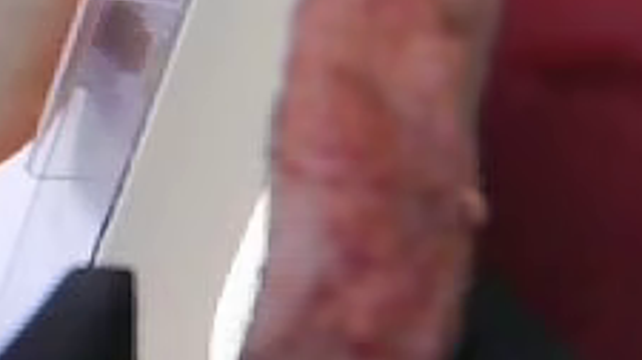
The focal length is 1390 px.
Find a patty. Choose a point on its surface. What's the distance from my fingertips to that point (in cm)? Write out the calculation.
Where the fingertips would meet: at (274, 356), depth ≈ 12.2 cm
Patty: at (358, 290), depth ≈ 9.7 cm
Forward = object depth − fingertip depth = 9.7 − 12.2 = -2.5 cm
Right of the fingertips ≈ 0.6 cm
Down from the fingertips ≈ -1.0 cm
Straight-line distance = √(forward² + right² + down²) = √((-2.5)² + 0.6² + (-1.0)²) = 2.8 cm
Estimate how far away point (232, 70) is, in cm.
24.4
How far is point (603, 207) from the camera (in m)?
0.15
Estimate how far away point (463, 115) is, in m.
0.10
